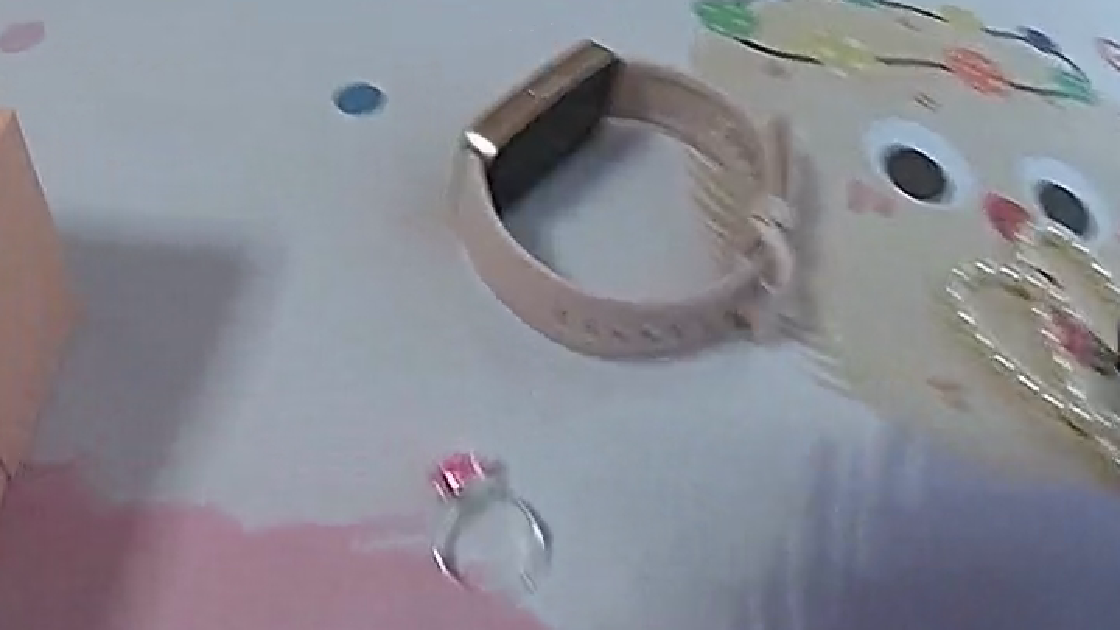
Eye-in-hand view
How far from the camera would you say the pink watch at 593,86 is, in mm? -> 173 millimetres, roughly.
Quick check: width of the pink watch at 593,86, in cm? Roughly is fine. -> 6 centimetres or so.
